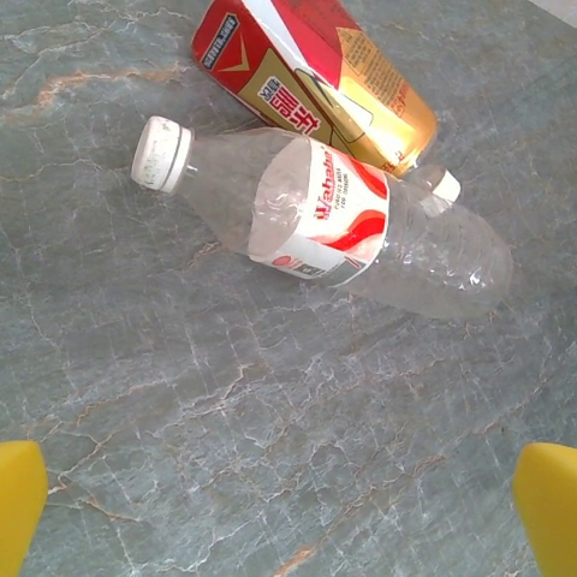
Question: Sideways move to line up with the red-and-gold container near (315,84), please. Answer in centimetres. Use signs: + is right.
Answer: +1.8

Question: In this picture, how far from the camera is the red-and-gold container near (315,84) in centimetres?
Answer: 25.0

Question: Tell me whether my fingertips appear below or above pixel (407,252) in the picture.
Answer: below

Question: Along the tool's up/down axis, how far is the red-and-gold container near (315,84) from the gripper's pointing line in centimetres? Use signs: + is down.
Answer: -6.1

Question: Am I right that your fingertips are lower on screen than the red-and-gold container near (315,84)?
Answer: yes

